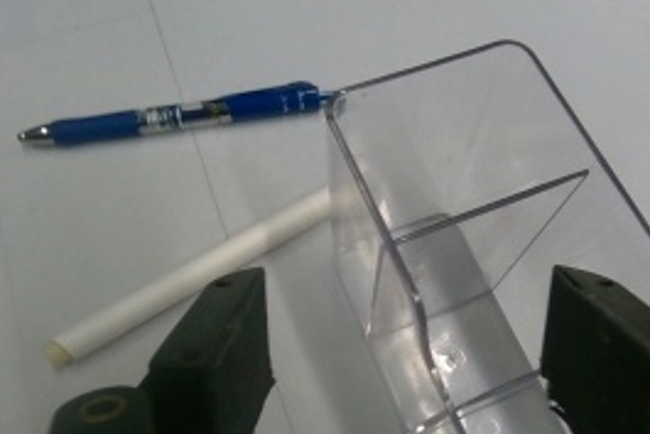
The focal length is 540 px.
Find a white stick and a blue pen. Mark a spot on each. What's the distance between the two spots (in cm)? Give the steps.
White stick: pixel (133, 307), depth ~ 21.0 cm
Blue pen: pixel (271, 101), depth ~ 25.0 cm
Difference in the image plane ~ 10.6 cm
Depth difference = 25.0 - 21.0 = 4.0 cm
Distance = sqrt(difference in the image plane**2 + depth difference**2) = sqrt(10.6**2 + 4.0**2) = 11.3 cm
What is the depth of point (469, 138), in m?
0.174
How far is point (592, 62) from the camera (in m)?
0.276
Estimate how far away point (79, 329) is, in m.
0.205
